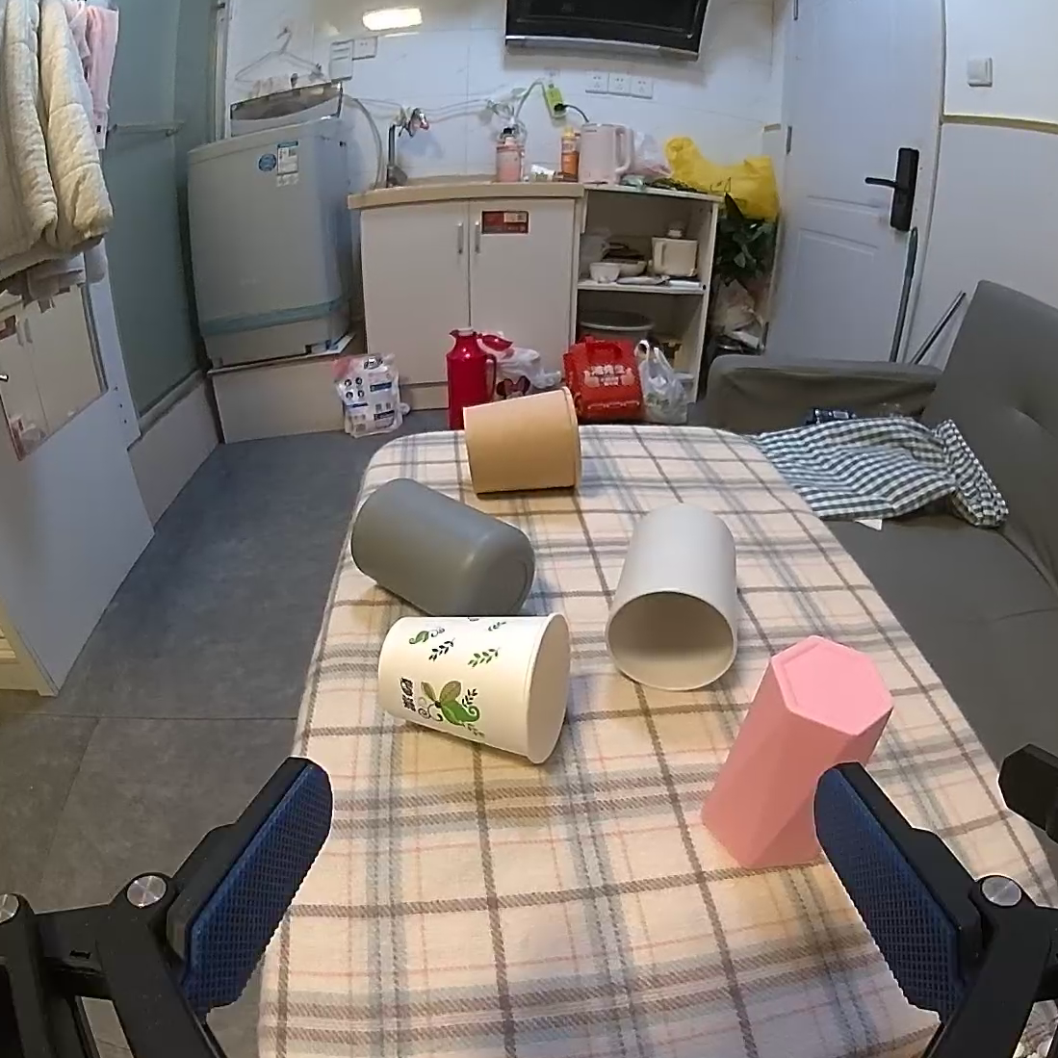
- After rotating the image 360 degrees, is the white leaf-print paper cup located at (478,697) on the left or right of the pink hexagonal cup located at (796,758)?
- left
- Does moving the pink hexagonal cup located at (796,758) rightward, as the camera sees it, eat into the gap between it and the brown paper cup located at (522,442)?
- no
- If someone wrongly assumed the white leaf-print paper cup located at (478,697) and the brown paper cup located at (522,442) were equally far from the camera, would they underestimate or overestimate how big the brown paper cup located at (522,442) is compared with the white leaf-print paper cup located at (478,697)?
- underestimate
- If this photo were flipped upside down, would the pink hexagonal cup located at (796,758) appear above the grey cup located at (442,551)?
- yes
